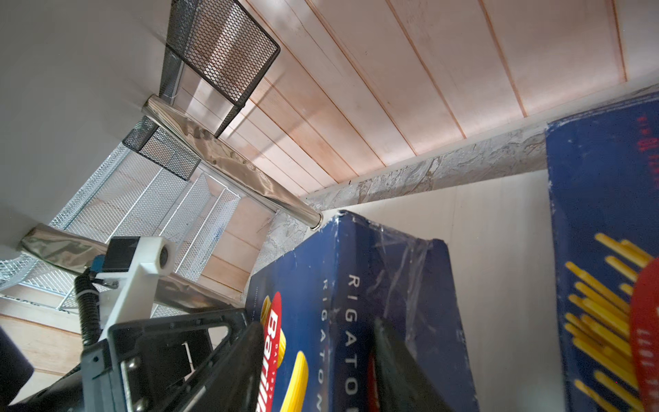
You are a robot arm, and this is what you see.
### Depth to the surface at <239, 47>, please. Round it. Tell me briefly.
Its depth is about 11 in.

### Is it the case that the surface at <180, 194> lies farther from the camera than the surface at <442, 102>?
Yes

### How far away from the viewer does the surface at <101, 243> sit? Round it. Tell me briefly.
I'd say 9 in.

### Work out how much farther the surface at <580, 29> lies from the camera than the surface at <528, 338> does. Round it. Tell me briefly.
Approximately 3 in.

